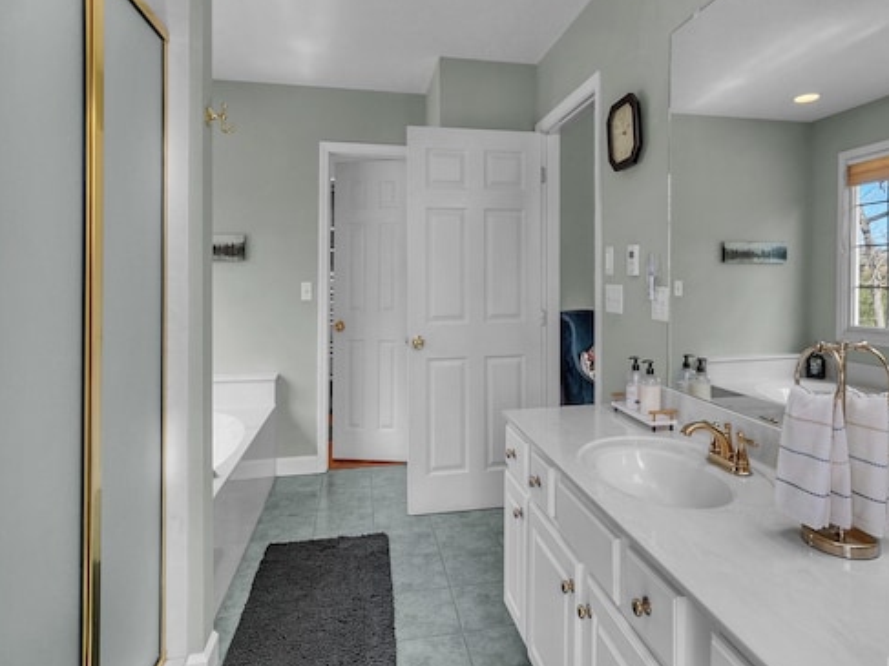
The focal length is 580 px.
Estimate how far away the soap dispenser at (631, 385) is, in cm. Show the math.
Edges: (633, 356), (631, 409)
Real span ≈ 17.9 cm
Apparent span = √((633 − 631)² + (409 − 356)²) = 53 px
Distance from the camera = focal length × real span ÷ apparent span = 580 × 17.9 ÷ 53 = 195.9 cm
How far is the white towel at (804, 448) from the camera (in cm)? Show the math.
Edges: (805, 387), (801, 525)
Real span ≈ 23.1 cm
Apparent span = √((805 − 801)² + (525 − 387)²) = 138 px
Distance from the camera = focal length × real span ÷ apparent span = 580 × 23.1 ÷ 138 = 97.1 cm
